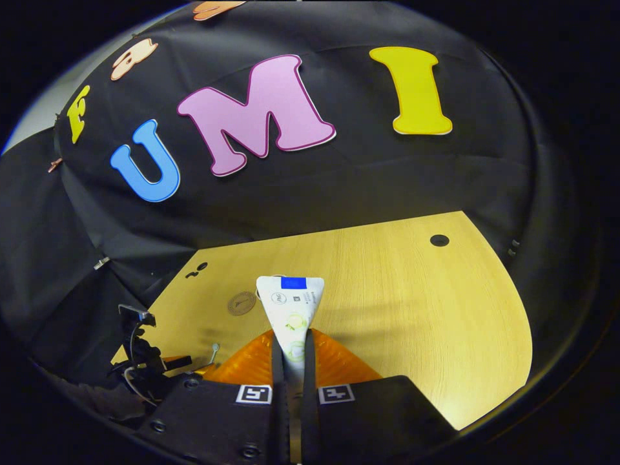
The spot at pixel (x=348, y=270) — depth? Tell me briefly.
Depth: 51.0 centimeters.
The spot at pixel (x=343, y=292) is how far from the camera? Tell me briefly.
44.9 centimeters.
Tell which is farther away: the spot at pixel (x=347, y=152) or the spot at pixel (x=213, y=343). Tell me briefly.
The spot at pixel (x=347, y=152) is further.
How much distance lies between the spot at pixel (x=343, y=292) and the spot at pixel (x=421, y=180), point to point? Tell me briefly.
roughly 40.7 centimeters
Range to the spot at pixel (x=184, y=176)? Tell me briefly.
I'd estimate 54.6 centimeters.
Estimate depth: the spot at pixel (x=215, y=314). Tell me briefly.
About 48.6 centimeters from the camera.
What's the camera's distance to the spot at pixel (x=421, y=180)? Tell me briefly.
Its depth is about 51.5 centimeters.
